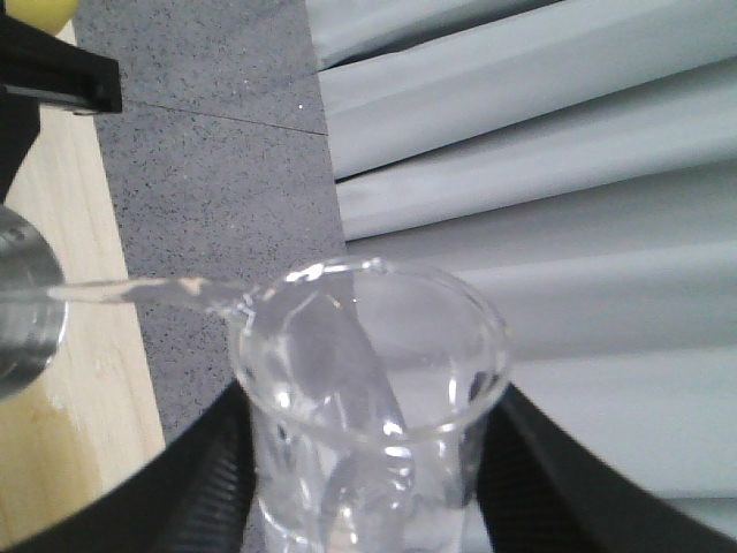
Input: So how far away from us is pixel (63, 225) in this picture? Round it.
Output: Approximately 30 cm
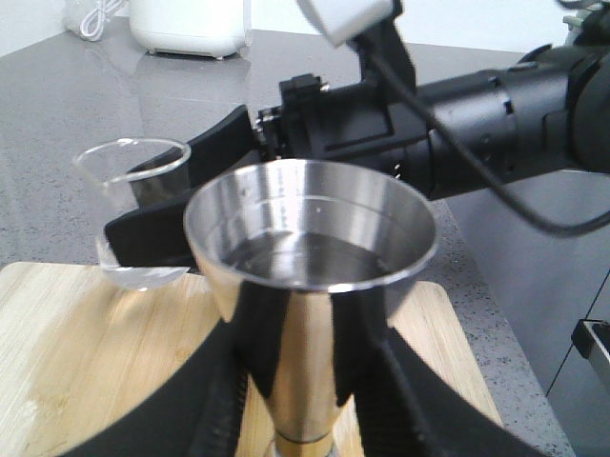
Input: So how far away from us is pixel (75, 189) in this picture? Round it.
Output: Approximately 41 cm
